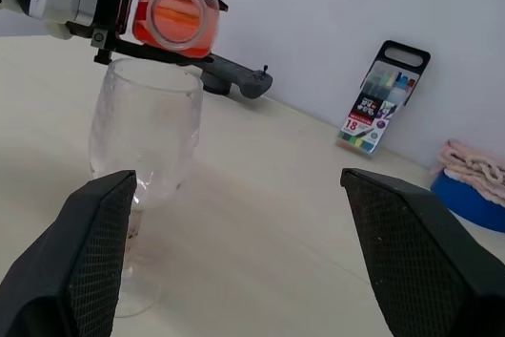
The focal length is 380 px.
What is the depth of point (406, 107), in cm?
65.1
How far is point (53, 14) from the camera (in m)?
0.212
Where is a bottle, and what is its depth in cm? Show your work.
Pixel: (175, 18)
Endpoints: (137, 6), (216, 30)
Apparent size = √((216 − 137)² + (30 − 6)²) = 83 px
Physical size ≈ 5.5 cm
Depth = focal length × physical size ÷ apparent size = 380 × 5.5 ÷ 83 = 25.2 cm
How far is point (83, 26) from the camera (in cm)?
25.3
